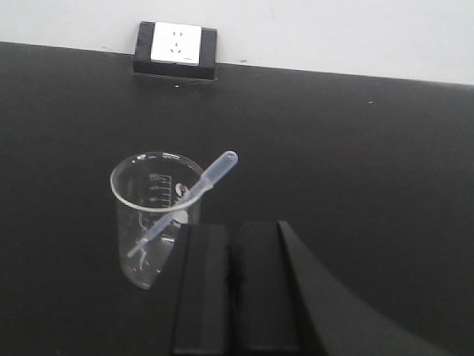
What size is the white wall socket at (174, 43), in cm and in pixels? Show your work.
Real size: about 8.8 cm
Opposite edges: (152, 41), (200, 46)
Size in pixels = sqrt((200 - 152)^2 + (46 - 41)^2) = 48 px
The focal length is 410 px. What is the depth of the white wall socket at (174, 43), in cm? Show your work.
Distance = focal length * real size / size in pixels = 410 * 8.8 / 48 = 75.2 cm
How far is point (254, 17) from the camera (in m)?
0.800
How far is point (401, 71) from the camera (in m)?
0.857
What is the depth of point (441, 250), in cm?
44.2
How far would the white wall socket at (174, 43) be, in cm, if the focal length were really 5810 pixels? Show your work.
Distance = focal length * real size / size in pixels = 5810 * 8.8 / 48 = 1065.2 cm
